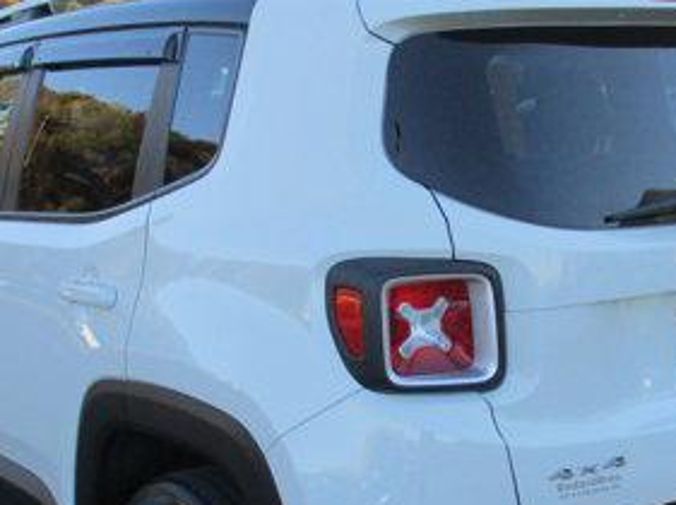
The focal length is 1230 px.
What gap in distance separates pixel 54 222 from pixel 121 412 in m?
0.68

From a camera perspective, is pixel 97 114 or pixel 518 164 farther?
pixel 97 114

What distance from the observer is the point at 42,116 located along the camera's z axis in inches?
142

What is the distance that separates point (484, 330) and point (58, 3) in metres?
2.14

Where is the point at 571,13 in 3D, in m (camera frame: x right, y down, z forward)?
(0.49, -0.50, 2.58)

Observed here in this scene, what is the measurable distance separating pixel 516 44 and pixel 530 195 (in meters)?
0.35

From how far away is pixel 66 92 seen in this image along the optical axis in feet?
11.5

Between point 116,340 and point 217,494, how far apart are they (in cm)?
49

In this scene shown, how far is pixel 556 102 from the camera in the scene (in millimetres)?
2556

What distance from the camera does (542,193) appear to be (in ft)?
7.97

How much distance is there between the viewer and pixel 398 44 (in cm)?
250

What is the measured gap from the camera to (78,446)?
317 cm

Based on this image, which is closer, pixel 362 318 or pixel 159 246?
pixel 362 318

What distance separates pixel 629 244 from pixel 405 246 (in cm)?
48

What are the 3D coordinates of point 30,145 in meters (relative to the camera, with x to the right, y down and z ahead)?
(-0.88, -0.30, 3.63)

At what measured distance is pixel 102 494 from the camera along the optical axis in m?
3.15

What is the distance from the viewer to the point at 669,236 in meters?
2.52

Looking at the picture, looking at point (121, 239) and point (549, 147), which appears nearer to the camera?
point (549, 147)

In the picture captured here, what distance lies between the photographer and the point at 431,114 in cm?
245

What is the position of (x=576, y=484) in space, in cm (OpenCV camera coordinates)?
(46, 45, 233)

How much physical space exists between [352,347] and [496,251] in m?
0.33
